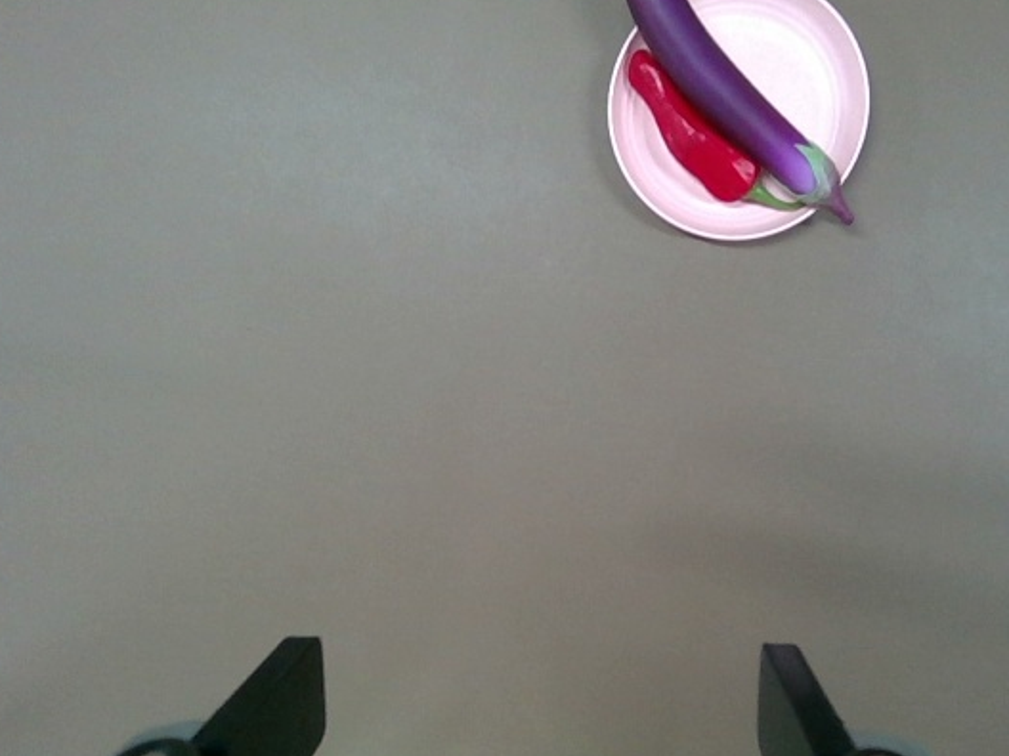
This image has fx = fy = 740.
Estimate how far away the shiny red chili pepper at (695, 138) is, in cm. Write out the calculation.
Actual size ≈ 14.5 cm
Endpoints: (627, 70), (760, 203)
Apparent size = √((760 - 627)² + (203 - 70)²) = 188 px
Distance from the camera = focal length · actual size / apparent size = 740 · 14.5 / 188 = 57.1 cm
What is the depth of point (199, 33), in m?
0.600
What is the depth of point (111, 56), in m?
0.607
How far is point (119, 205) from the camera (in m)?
0.625
